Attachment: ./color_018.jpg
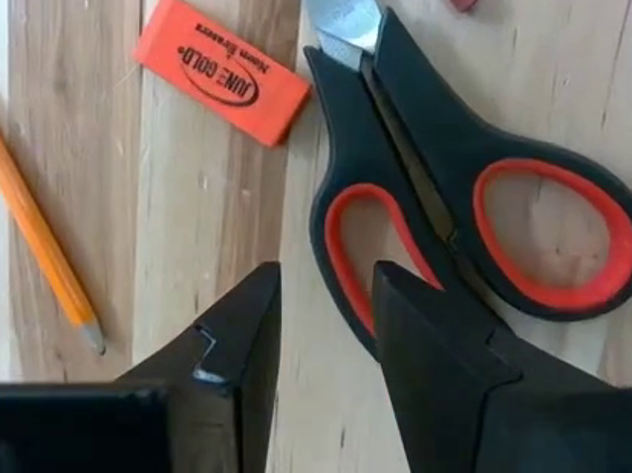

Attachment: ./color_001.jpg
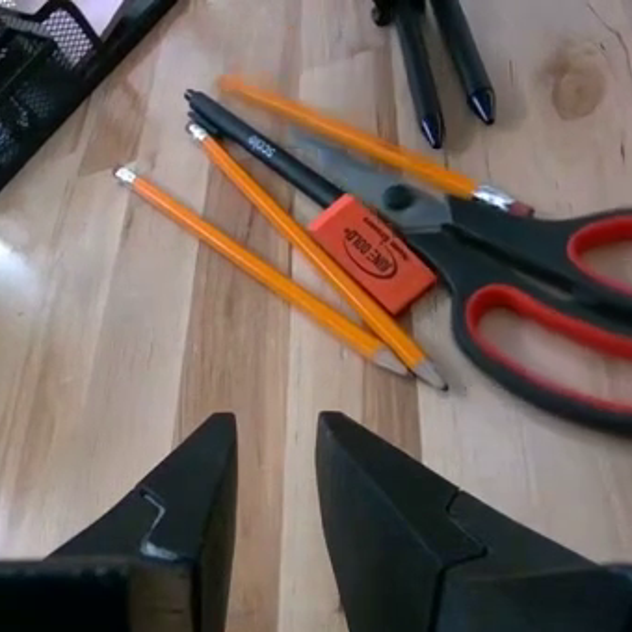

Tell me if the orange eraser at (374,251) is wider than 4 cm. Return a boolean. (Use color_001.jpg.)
false
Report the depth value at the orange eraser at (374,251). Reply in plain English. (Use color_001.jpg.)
Around 21.4 cm.
